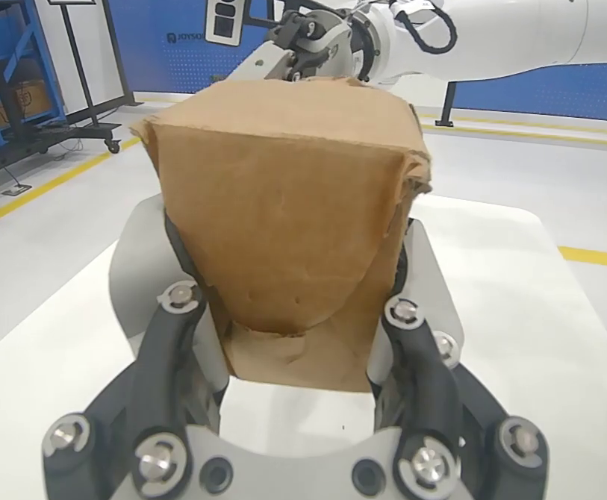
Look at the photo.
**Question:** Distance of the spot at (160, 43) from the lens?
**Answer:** roughly 2.930 m

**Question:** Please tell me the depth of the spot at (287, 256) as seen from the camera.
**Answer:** roughly 0.095 m

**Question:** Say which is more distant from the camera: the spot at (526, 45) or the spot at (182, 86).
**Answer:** the spot at (182, 86)

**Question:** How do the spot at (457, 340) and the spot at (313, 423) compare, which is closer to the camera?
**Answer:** the spot at (457, 340)

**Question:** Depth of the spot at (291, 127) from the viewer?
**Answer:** roughly 0.083 m

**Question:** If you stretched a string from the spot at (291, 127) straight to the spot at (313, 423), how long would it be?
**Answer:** roughly 0.264 m

